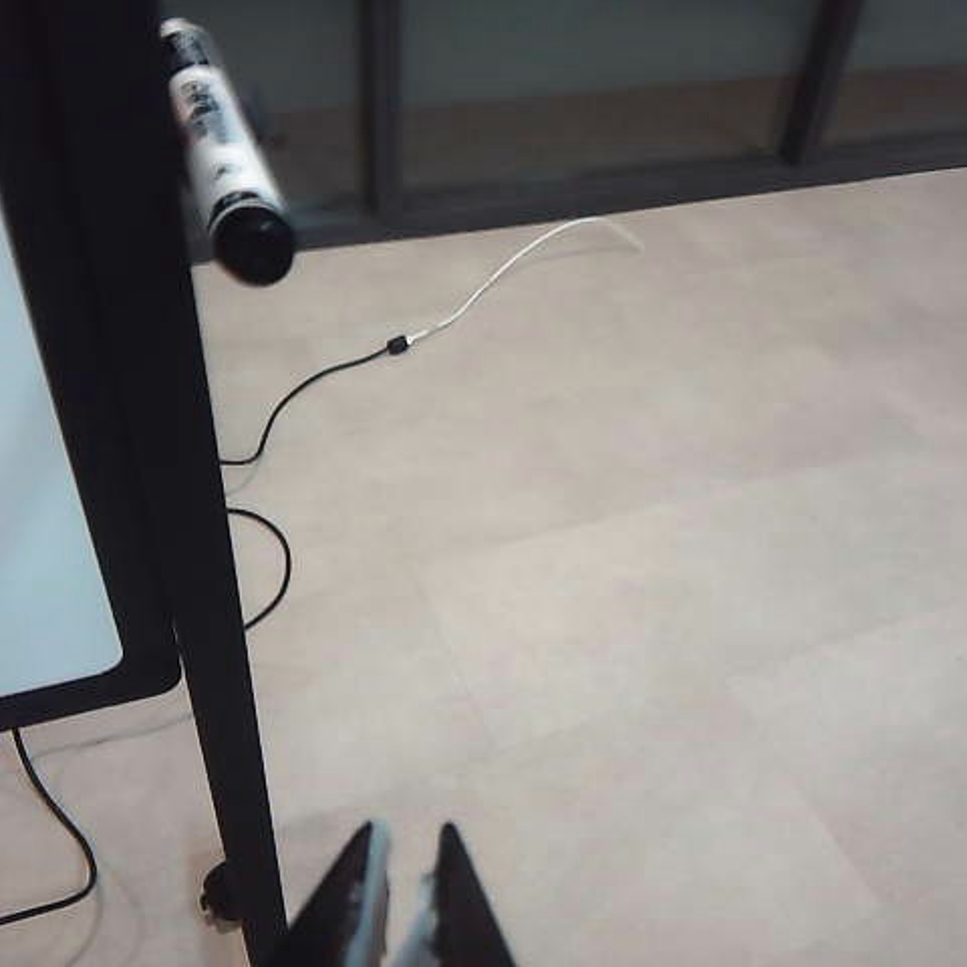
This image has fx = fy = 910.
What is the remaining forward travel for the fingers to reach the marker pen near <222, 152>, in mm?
128 mm
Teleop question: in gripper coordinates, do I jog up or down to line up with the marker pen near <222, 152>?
up
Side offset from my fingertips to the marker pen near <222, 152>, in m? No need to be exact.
0.05 m to the left
